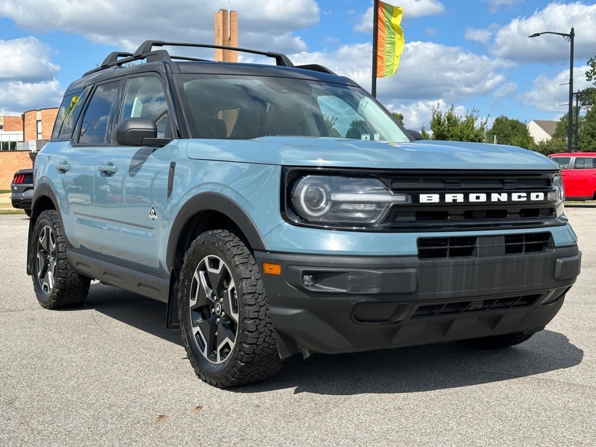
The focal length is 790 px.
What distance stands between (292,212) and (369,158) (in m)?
0.46

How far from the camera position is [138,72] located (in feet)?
18.7

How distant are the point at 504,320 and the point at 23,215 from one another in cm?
1942

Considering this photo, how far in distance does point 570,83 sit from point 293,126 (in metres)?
31.6

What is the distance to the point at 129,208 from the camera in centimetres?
527

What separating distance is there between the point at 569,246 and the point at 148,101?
2.95 meters

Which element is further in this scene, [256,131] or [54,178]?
[54,178]

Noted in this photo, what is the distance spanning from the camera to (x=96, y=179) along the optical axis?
227 inches

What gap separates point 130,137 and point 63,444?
2036 millimetres

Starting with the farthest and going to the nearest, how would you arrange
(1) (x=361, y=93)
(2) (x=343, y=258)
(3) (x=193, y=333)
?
(1) (x=361, y=93), (3) (x=193, y=333), (2) (x=343, y=258)

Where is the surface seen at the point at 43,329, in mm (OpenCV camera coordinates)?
(-1925, 799, 5961)

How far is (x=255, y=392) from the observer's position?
13.9 ft

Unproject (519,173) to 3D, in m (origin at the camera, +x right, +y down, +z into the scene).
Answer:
(1.19, -0.27, 4.23)

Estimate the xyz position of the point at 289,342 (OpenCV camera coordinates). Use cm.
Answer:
(-4, 61, 404)

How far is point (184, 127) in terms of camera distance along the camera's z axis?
4.92 meters

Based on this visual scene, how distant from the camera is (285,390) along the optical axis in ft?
14.0

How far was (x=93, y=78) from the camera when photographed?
6590mm

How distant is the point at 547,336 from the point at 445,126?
115ft

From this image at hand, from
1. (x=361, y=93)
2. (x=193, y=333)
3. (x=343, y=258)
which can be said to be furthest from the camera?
(x=361, y=93)

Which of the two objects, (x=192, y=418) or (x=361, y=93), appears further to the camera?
(x=361, y=93)

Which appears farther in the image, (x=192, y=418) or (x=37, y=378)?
(x=37, y=378)

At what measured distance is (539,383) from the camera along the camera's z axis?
4.43 m

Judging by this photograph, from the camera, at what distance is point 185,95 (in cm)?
512
